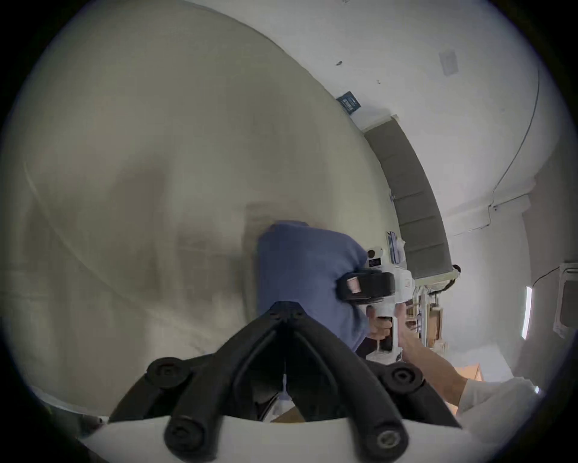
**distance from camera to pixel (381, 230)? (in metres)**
Approximately 0.597 meters

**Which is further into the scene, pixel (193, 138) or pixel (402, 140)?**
Pixel (402, 140)

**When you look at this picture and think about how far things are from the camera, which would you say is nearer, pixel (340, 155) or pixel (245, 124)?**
Pixel (245, 124)

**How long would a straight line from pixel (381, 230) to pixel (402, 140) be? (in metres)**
Approximately 0.807 meters

